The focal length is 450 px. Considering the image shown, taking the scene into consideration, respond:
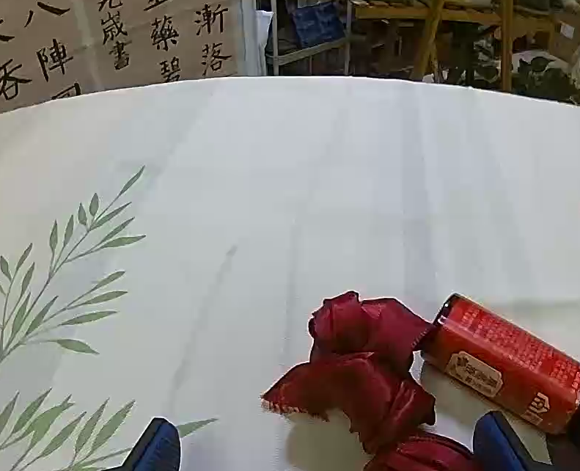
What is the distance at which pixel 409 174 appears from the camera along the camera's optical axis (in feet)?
0.690

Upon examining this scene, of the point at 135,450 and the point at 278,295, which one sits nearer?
the point at 135,450

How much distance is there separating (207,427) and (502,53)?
1176 millimetres

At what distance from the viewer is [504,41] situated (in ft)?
3.188

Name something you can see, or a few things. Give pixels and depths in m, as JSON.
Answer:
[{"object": "red ribbon", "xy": [379, 395], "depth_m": 0.106}, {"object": "red bottle", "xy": [522, 373], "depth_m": 0.109}]

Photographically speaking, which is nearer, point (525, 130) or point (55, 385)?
point (55, 385)

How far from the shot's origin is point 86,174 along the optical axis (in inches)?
9.23

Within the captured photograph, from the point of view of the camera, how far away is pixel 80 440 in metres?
0.123

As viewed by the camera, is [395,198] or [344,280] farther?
[395,198]

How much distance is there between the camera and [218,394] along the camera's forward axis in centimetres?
13.4

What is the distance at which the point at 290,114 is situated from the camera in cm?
25.9

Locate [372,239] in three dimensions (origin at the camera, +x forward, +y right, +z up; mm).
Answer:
(179, 33, -1)

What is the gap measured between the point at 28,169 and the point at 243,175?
0.483ft

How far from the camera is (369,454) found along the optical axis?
4.14 inches

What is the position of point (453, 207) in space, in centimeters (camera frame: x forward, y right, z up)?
(19.1, 7.2, 1.4)

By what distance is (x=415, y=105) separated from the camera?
0.865ft

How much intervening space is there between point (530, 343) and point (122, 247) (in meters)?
0.163
